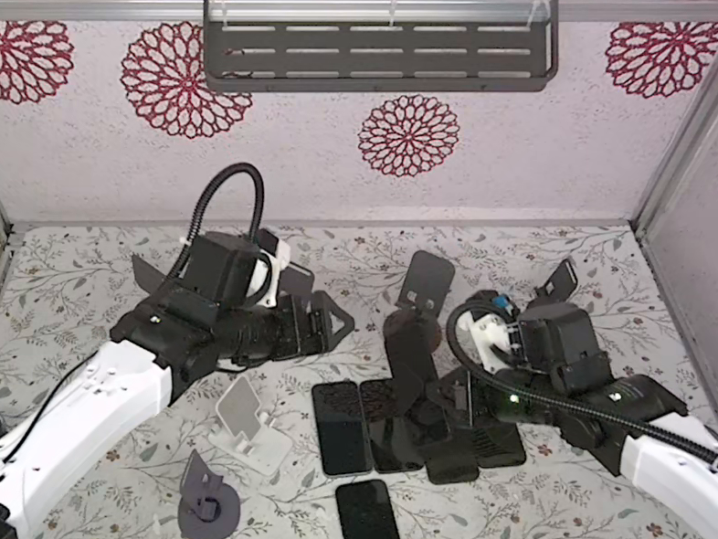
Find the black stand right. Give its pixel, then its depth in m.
(564, 279), 1.035 m
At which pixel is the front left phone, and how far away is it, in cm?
(343, 438), 95.8 cm
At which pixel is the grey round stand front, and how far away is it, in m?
(209, 507), 0.849 m
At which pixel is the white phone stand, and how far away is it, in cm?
(250, 433), 93.1 cm
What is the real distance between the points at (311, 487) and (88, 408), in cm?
48.2
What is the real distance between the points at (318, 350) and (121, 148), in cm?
61.9
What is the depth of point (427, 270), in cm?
101.0
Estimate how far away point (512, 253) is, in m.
1.205
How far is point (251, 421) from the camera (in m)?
0.934
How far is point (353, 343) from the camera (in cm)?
107.7
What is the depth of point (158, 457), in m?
0.955
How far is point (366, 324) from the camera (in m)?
1.107
